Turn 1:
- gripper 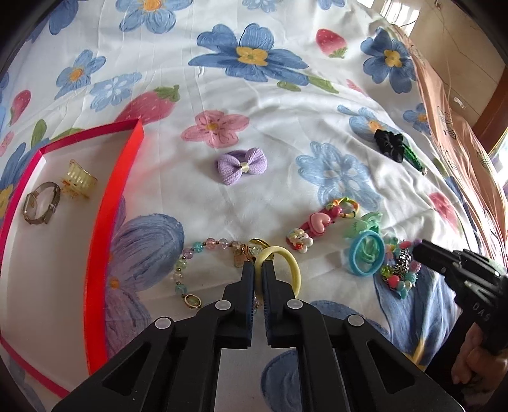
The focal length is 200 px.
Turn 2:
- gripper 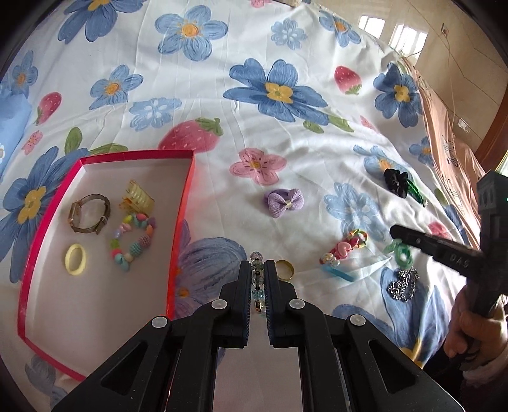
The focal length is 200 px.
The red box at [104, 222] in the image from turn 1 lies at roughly 12.1 cm from the camera.
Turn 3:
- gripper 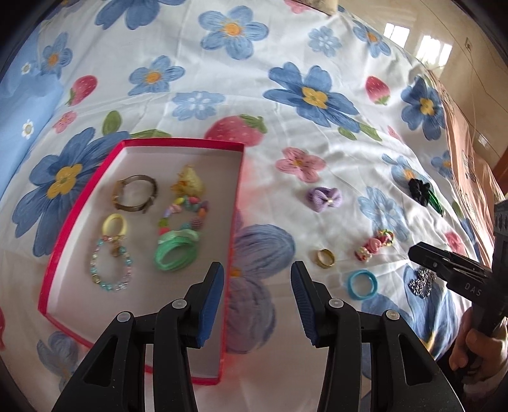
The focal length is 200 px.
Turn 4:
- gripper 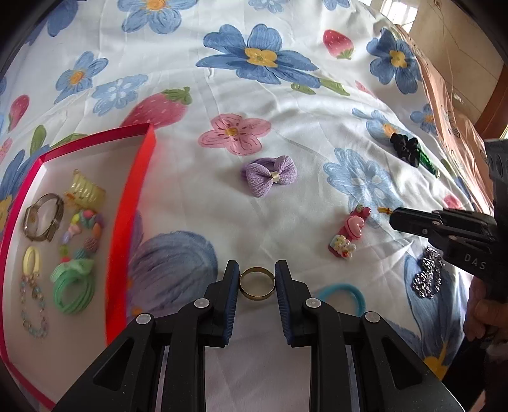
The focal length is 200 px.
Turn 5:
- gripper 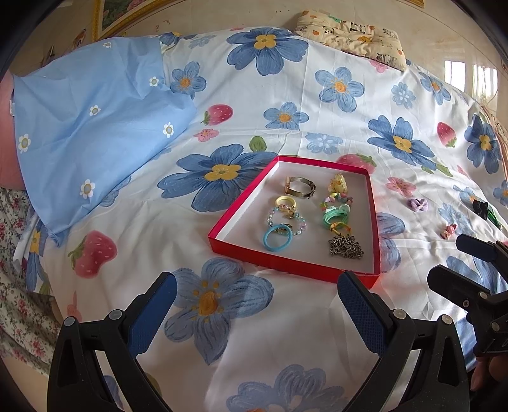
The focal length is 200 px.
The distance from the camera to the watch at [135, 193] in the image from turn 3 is 22.3 cm.
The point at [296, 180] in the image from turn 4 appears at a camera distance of 17.9 cm.
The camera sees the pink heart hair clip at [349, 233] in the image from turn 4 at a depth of 14.9 cm.
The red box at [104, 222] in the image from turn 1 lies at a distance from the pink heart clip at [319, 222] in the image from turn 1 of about 17.7 cm.
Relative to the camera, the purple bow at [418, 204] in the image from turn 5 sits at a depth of 28.7 cm.
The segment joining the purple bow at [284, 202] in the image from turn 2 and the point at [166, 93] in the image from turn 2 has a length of 37.9 cm.
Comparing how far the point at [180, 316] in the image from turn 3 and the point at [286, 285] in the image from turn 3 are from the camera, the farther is the point at [286, 285] in the image from turn 3.
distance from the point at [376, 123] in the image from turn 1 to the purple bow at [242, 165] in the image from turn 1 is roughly 32.5 cm
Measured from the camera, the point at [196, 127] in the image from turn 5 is 62.8 cm away.
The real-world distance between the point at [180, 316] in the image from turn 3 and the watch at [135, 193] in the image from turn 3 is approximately 21.7 cm.
